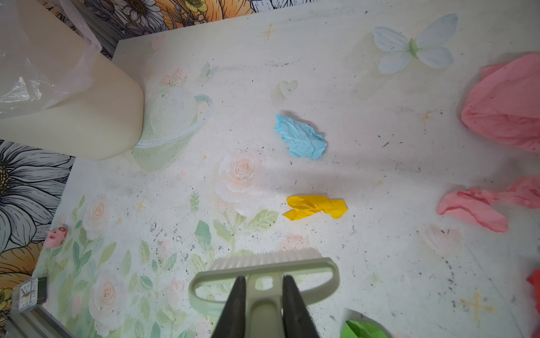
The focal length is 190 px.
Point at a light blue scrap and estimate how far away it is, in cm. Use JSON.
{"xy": [308, 143], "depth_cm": 28.7}
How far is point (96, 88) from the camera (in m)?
0.352
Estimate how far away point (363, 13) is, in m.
0.316
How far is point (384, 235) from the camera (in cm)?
24.1
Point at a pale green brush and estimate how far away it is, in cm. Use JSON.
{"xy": [295, 262], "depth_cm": 10.5}
